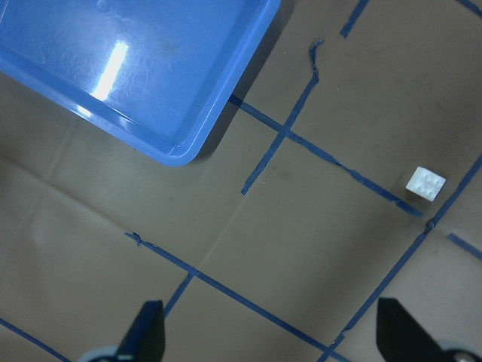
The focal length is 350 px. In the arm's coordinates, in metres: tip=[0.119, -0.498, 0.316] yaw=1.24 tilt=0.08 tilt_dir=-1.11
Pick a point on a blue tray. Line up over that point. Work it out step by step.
Blue tray: pixel (149, 69)
Where the gripper would land: (265, 188)
Error right in the picture ≈ -0.150 m
Error up in the picture ≈ 0.159 m
Picture right, in the arm's axes = (cos(yaw), sin(yaw)) = (cos(1.24), sin(1.24)) = (0.325, 0.946)
Picture up, in the arm's axes = (-sin(yaw), cos(yaw)) = (-0.946, 0.325)
Move = error right * picture right + error up * picture up = -0.150 * (0.325, 0.946) + 0.159 * (-0.946, 0.325) = (-0.199, -0.090) m
Goal = tip + move = (0.119, -0.498) + (-0.199, -0.090) = (-0.080, -0.588) m
Length of the move = sqrt((-0.199)^2 + (-0.090)^2) = 0.218 m
Lined up to begin with (within 0.02 m)? 0.218 >= 0.02, so no
